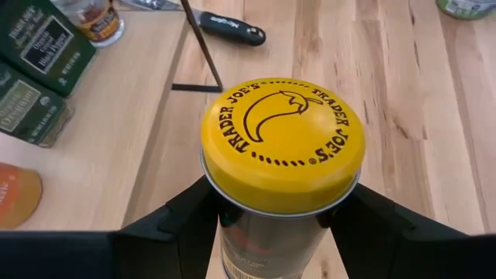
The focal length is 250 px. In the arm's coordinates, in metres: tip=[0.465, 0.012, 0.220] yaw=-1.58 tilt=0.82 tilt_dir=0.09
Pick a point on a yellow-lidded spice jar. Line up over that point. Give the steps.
Yellow-lidded spice jar: pixel (283, 147)
Going straight down, the gripper lands at: (273, 185)
Gap right in the image: about 0.004 m
Gap up in the image: about -0.005 m, ignoring height (the point only appears above the landing spot because of the viewpoint)
Image right, in the arm's axes = (cos(yaw), sin(yaw)) = (cos(-1.58), sin(-1.58)) = (-0.009, -1.000)
Image up, in the arm's axes = (-sin(yaw), cos(yaw)) = (1.000, -0.009)
Move = gap right * image right + gap up * image up = 0.004 * (-0.009, -1.000) + (-0.005) * (1.000, -0.009) = (-0.005, -0.004) m
Goal = tip + move = (0.465, 0.012) + (-0.005, -0.004) = (0.460, 0.008) m
Length of the move = sqrt((-0.005)^2 + (-0.004)^2) = 0.006 m
Lined up to begin with (within 0.02 m)? 0.006 < 0.02, so yes
